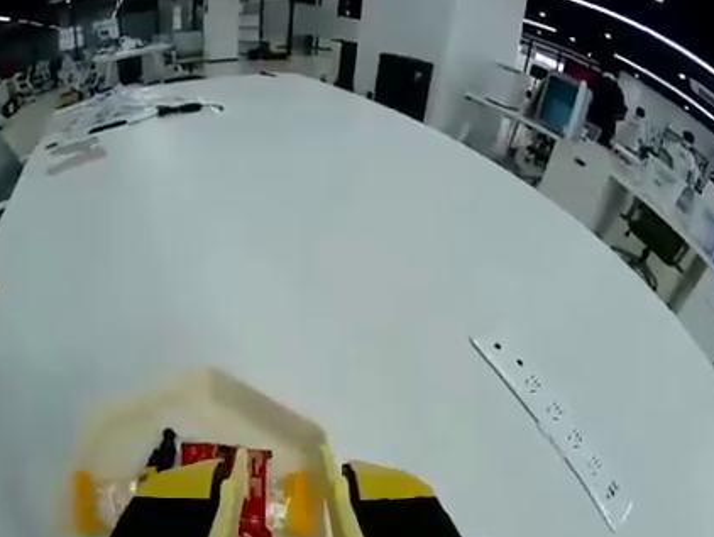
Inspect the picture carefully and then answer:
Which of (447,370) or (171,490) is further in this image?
(447,370)

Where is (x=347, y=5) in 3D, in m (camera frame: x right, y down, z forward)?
(0.058, -2.601, 2.851)

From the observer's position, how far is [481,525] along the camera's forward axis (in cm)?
23.1

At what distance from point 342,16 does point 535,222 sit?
10.965 ft

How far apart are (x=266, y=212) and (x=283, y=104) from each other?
2.361ft

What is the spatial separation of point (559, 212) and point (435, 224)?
0.44 m

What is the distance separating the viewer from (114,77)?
390.4cm

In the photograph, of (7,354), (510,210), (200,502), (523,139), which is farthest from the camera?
(523,139)

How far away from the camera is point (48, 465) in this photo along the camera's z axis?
17.9 centimetres

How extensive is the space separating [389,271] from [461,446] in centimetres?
23.8

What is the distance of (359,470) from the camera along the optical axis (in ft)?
0.30

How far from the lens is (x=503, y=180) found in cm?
85.5

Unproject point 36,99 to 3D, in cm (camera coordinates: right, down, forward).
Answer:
(-532.4, -331.5, 386.3)

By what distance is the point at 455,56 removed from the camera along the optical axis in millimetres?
2338

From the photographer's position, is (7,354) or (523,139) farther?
(523,139)

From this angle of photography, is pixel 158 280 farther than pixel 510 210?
No

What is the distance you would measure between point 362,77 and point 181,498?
11.189 ft

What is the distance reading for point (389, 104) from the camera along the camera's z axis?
8.523 feet

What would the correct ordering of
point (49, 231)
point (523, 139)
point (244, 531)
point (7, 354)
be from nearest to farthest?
point (244, 531), point (7, 354), point (49, 231), point (523, 139)

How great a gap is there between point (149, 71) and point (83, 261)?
5.56 m

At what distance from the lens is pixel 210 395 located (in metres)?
0.27

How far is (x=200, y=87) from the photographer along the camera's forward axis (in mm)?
1244

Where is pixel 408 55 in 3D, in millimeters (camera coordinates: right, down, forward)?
(491, -1721, 2517)
